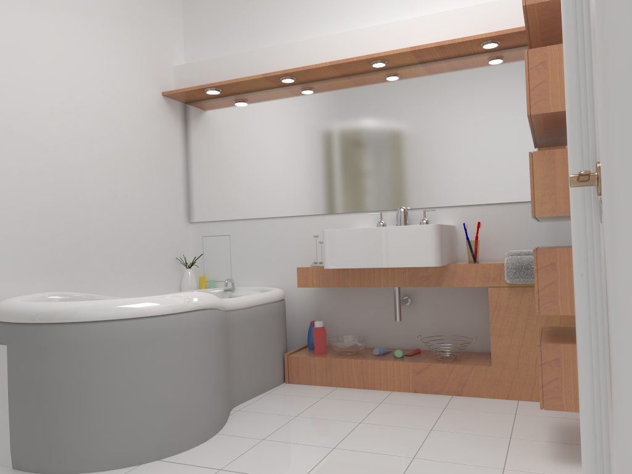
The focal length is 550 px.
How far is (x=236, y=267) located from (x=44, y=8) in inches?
77.0

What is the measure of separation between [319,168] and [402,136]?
0.59 m

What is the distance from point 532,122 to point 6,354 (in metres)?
2.30

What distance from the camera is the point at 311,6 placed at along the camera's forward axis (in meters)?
3.67

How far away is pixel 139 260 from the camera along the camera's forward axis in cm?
355

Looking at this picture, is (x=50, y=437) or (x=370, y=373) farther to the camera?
(x=370, y=373)

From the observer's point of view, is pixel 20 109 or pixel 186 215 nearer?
pixel 20 109

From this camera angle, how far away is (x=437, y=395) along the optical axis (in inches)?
116

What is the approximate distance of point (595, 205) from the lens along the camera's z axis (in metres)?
1.11

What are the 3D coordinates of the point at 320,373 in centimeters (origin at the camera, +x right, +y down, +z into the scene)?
(3, 81, 325)

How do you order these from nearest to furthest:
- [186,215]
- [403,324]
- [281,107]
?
[403,324] → [281,107] → [186,215]

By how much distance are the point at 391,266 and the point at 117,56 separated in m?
2.17

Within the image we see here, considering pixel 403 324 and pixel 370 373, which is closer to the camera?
pixel 370 373

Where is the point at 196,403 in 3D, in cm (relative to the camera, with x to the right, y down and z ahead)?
(-51, 71, 235)

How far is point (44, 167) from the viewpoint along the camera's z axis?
9.57ft

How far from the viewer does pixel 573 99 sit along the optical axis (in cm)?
119

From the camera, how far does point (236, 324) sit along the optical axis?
2.94 m

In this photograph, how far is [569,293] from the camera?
6.51 feet

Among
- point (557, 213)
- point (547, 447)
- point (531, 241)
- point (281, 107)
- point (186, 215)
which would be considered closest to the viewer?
point (557, 213)

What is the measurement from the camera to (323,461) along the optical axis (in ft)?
6.98

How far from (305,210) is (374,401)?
136cm

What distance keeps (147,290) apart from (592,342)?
9.80ft

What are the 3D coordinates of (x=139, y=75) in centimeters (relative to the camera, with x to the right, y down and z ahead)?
(-117, -107, 362)
